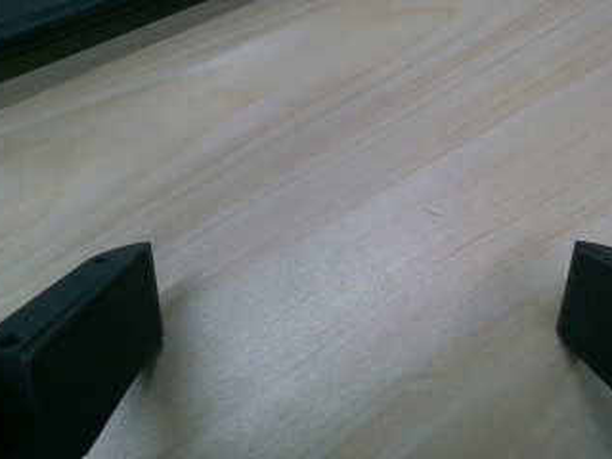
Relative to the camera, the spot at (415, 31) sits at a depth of 17.8 centimeters.
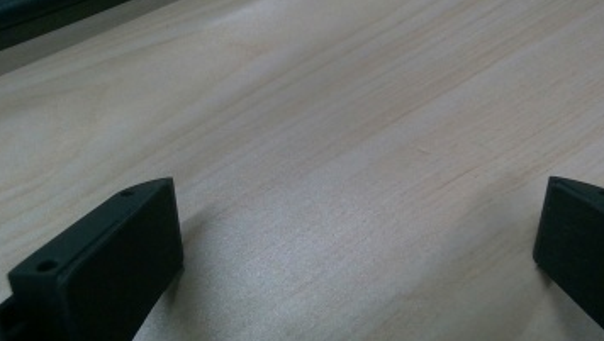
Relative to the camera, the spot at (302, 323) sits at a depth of 11.6 centimeters.
